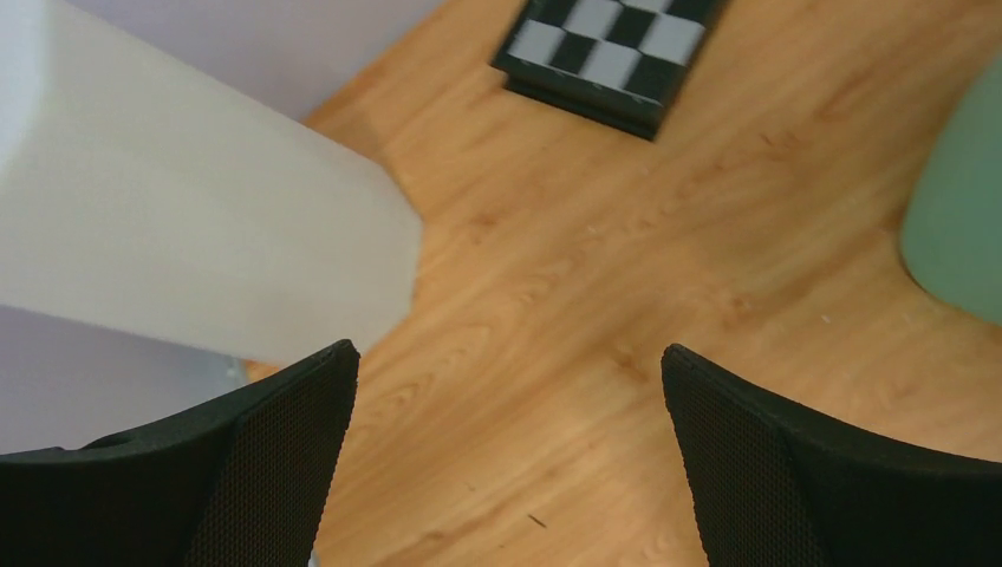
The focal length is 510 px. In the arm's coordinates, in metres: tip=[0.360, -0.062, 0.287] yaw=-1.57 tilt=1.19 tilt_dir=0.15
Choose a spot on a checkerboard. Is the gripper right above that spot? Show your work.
Checkerboard: pixel (593, 53)
Spot straight below the gripper: (634, 408)
Gap right in the image ≈ -0.010 m
Gap up in the image ≈ 0.281 m
Image right, in the arm's axes = (cos(yaw), sin(yaw)) = (cos(-1.57), sin(-1.57)) = (0.001, -1.000)
Image up, in the arm's axes = (-sin(yaw), cos(yaw)) = (1.000, 0.001)
Move = gap right × image right + gap up × image up = -0.010 × (0.001, -1.000) + 0.281 × (1.000, 0.001) = (0.281, 0.010) m
Target = tip + move = (0.360, -0.062) + (0.281, 0.010) = (0.641, -0.052) m
Length of the move = √(0.281² + 0.010²) = 0.281 m
Lined up (within 0.02 m)? 0.281 ≥ 0.02, so no
